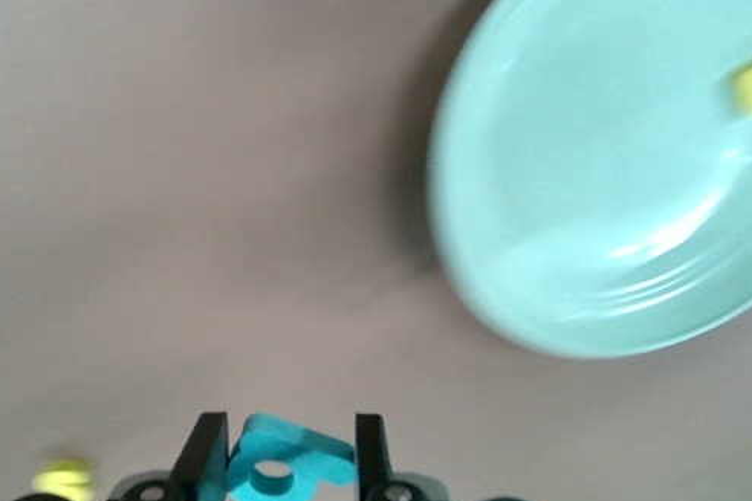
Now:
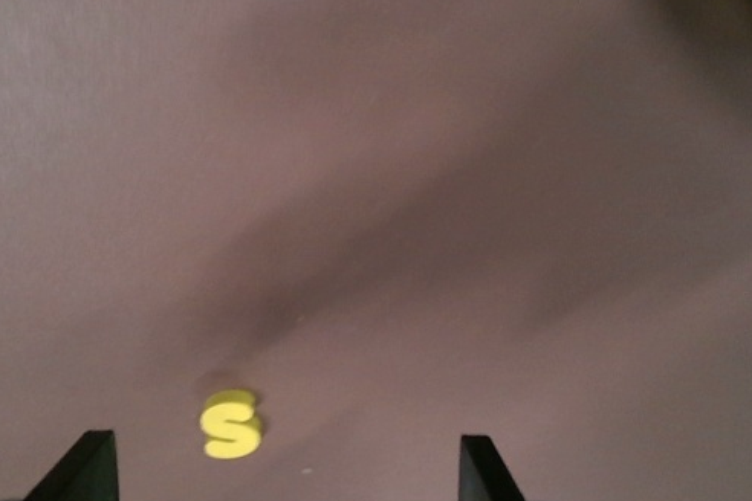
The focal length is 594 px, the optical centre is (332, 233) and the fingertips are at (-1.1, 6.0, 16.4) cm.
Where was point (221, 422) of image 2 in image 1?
[60, 485]
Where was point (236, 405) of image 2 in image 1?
[76, 473]
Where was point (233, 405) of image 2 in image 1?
[73, 473]
